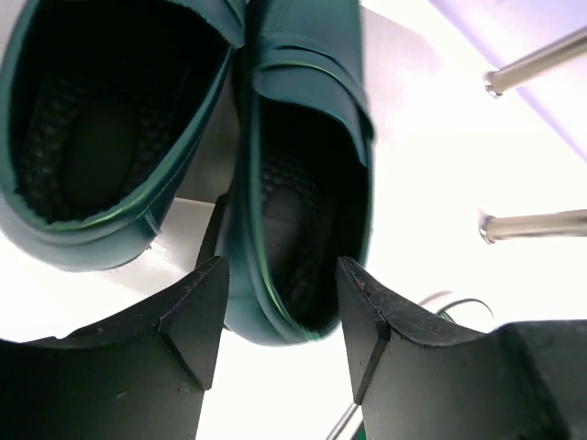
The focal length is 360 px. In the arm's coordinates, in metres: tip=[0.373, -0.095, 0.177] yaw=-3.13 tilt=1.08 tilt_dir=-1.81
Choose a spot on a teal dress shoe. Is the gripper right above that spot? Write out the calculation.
Teal dress shoe: pixel (294, 211)
Going straight down, the gripper lands at: (269, 265)
Gap right in the picture ≈ 0.039 m
Gap up in the picture ≈ 0.037 m
Picture right, in the arm's axes = (cos(yaw), sin(yaw)) = (cos(-3.13), sin(-3.13)) = (-1.000, -0.012)
Picture up, in the arm's axes = (-sin(yaw), cos(yaw)) = (0.012, -1.000)
Move = gap right · picture right + gap up · picture up = 0.039 · (-1.000, -0.012) + 0.037 · (0.012, -1.000) = (-0.039, -0.037) m
Goal = tip + move = (0.373, -0.095) + (-0.039, -0.037) = (0.334, -0.132) m
Distance to move = √((-0.039)² + (-0.037)²) = 0.054 m
Lined up (within 0.02 m)? 0.054 ≥ 0.02, so no
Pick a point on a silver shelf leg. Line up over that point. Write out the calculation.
Silver shelf leg: pixel (571, 46)
Going straight down, the gripper lands at: (269, 265)
Gap right in the picture ≈ 0.280 m
Gap up in the picture ≈ 0.192 m
Picture right, in the arm's axes = (cos(yaw), sin(yaw)) = (cos(-3.13), sin(-3.13)) = (-1.000, -0.012)
Picture up, in the arm's axes = (-sin(yaw), cos(yaw)) = (0.012, -1.000)
Move = gap right · picture right + gap up · picture up = 0.280 · (-1.000, -0.012) + 0.192 · (0.012, -1.000) = (-0.278, -0.195) m
Goal = tip + move = (0.373, -0.095) + (-0.278, -0.195) = (0.095, -0.290) m
Distance to move = √((-0.278)² + (-0.195)²) = 0.340 m
Lined up before moving (within 0.02 m)? 0.340 ≥ 0.02, so no
